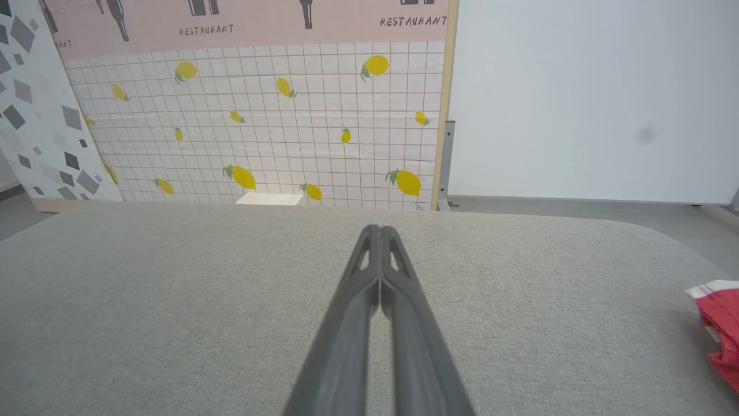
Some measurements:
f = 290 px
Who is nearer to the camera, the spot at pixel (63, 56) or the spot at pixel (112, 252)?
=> spot at pixel (112, 252)
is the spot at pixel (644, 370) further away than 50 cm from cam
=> No.
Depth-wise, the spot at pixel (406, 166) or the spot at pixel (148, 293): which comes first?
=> spot at pixel (148, 293)
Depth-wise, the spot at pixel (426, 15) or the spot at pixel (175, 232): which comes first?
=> spot at pixel (175, 232)
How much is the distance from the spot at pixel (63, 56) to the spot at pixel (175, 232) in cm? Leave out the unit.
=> 102.0
